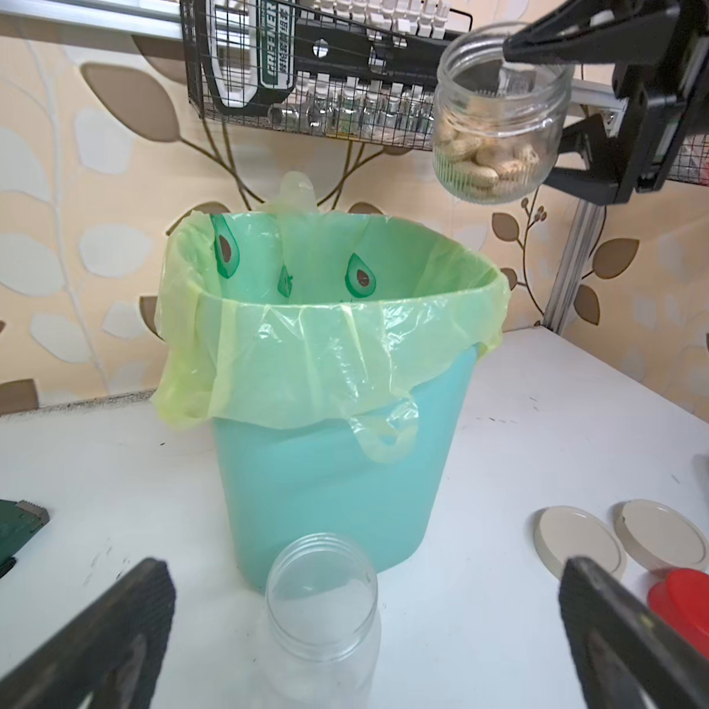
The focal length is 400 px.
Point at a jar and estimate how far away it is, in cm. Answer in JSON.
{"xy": [500, 101], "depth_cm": 23.8}
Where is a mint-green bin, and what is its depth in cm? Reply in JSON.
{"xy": [303, 483], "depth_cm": 26.0}
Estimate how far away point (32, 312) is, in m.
0.486
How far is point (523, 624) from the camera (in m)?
0.332
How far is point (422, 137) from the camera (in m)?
0.447
